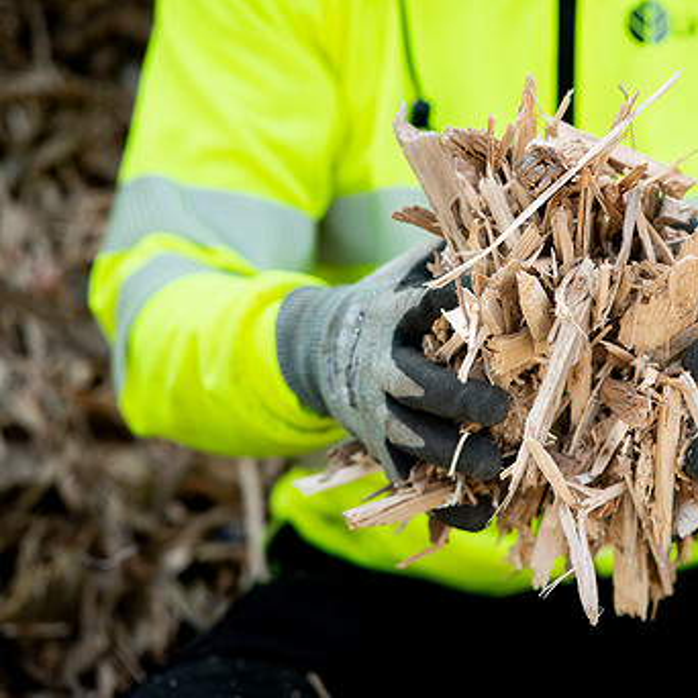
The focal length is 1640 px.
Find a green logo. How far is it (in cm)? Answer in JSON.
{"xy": [686, 23], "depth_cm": 122.9}
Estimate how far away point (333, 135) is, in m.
1.248
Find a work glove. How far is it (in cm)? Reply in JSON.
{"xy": [390, 376], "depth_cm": 100.4}
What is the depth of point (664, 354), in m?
0.985
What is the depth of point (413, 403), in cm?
99.7
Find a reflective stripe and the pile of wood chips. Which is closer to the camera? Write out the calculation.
Reflective stripe: at (213, 221), depth ≈ 120.7 cm
Pile of wood chips: at (584, 347), depth ≈ 96.4 cm
Compare the depths: 96.4 < 120.7
Closer to the camera: pile of wood chips
